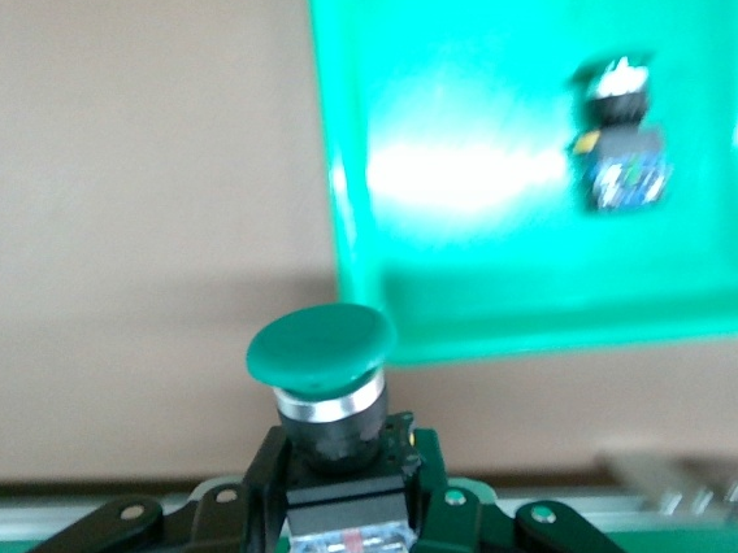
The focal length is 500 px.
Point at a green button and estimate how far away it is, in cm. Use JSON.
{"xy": [317, 352], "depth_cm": 12.5}
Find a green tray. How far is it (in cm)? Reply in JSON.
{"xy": [470, 238], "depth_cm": 28.8}
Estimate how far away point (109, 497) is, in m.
0.306
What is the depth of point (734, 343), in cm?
28.7
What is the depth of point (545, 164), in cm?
28.3
